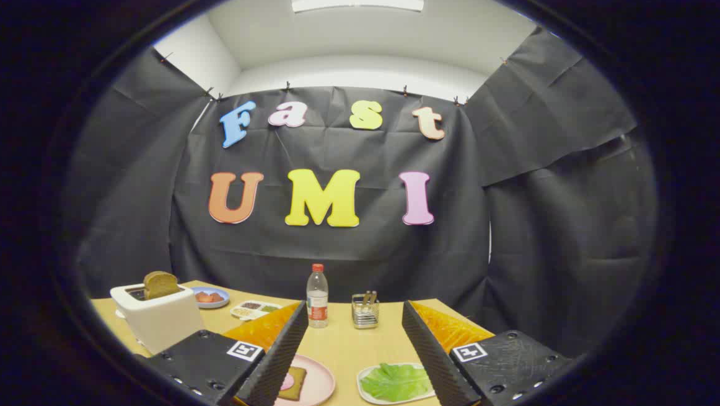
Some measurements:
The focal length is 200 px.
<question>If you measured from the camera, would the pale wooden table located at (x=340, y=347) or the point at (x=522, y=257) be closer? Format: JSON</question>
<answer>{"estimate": "pale wooden table located at (x=340, y=347)"}</answer>
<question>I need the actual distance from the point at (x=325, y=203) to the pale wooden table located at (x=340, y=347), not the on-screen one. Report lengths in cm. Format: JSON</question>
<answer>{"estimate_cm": 72.3}</answer>
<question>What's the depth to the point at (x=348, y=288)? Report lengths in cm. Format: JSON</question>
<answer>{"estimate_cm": 86.8}</answer>
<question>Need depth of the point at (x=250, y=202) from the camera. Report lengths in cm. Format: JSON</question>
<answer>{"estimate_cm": 90.4}</answer>
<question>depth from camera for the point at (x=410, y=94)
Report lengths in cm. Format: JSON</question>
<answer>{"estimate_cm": 114.1}</answer>
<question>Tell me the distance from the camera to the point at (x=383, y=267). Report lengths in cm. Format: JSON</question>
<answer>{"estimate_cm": 90.9}</answer>
